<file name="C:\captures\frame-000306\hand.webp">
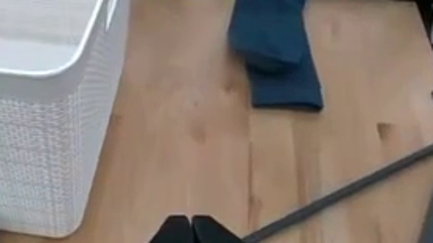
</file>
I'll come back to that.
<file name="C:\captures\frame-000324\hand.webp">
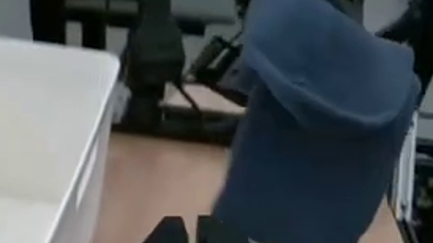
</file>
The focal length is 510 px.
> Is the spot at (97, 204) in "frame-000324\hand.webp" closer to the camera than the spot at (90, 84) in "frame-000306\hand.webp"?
Nope
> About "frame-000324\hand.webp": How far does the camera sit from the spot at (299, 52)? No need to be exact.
26 centimeters
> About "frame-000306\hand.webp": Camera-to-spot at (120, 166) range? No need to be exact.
51 centimeters
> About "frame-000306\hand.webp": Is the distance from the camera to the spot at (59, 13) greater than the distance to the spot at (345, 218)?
Yep
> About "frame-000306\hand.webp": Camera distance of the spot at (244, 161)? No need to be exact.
54 centimeters
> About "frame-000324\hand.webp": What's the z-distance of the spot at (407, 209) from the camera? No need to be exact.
73 centimeters
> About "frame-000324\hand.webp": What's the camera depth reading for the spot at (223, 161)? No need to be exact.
77 centimeters
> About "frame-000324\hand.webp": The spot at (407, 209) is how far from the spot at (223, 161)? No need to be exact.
25 centimeters
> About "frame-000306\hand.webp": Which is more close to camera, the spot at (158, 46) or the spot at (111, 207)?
The spot at (111, 207)
